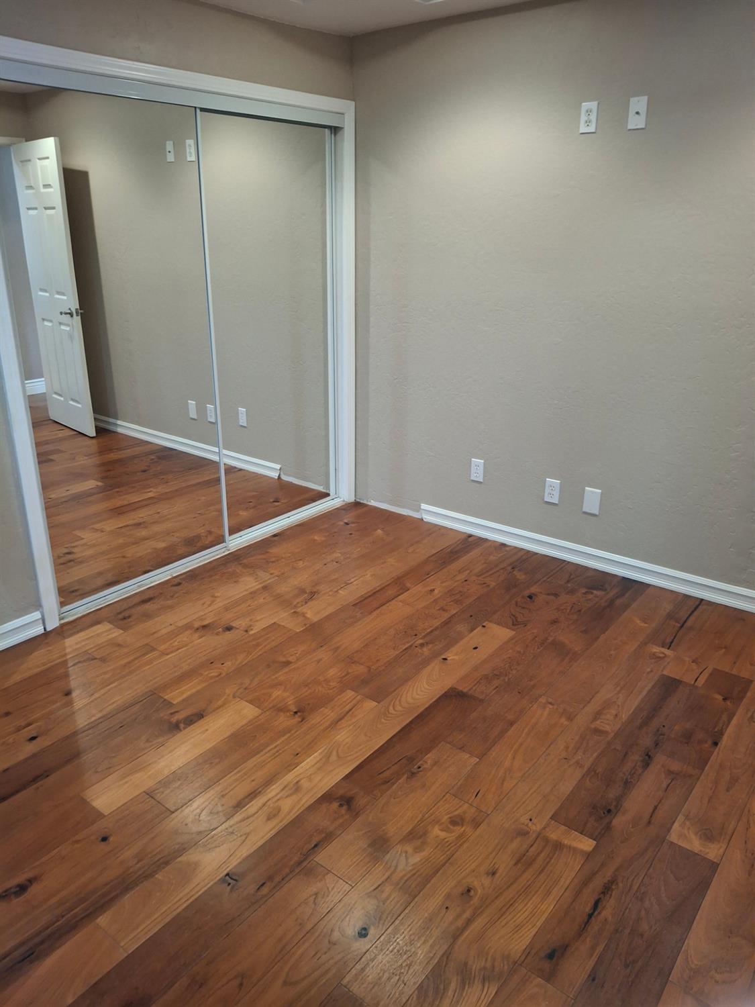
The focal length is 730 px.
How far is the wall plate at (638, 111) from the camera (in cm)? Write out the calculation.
Endpoints: (639, 96), (636, 130)
Real span ≈ 13.2 cm
Span in pixels = √((639 - 636)² + (130 - 96)²) = 34 px
Distance = focal length × real span / span in pixels = 730 × 13.2 / 34 = 283.4 cm
